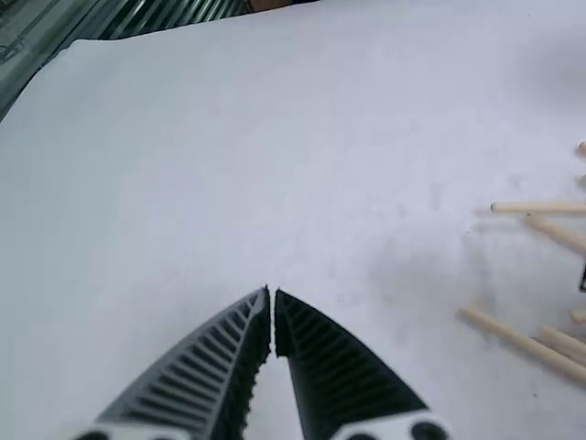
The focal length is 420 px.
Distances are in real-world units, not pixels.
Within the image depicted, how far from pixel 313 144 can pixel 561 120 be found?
14.9cm

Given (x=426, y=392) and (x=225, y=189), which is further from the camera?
(x=225, y=189)

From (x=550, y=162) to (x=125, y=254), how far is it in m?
0.26

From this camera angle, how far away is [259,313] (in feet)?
0.39

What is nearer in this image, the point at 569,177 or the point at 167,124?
the point at 569,177

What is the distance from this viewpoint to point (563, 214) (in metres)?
0.21

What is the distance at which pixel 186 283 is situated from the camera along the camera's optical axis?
0.834 feet

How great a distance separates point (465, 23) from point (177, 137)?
24.2 cm

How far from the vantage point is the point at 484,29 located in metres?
0.31

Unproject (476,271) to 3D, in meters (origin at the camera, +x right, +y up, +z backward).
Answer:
(0.096, -0.028, -0.208)

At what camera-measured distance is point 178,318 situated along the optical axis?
0.24m

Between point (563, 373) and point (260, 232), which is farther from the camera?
point (260, 232)

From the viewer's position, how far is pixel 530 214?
0.22m

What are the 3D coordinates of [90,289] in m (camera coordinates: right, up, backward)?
(-0.127, -0.048, -0.273)

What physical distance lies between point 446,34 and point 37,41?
50.5 cm

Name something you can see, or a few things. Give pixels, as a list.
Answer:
- ribbed grey panel (156, 16)

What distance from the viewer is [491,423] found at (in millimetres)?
172

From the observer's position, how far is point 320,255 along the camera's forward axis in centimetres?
23.8
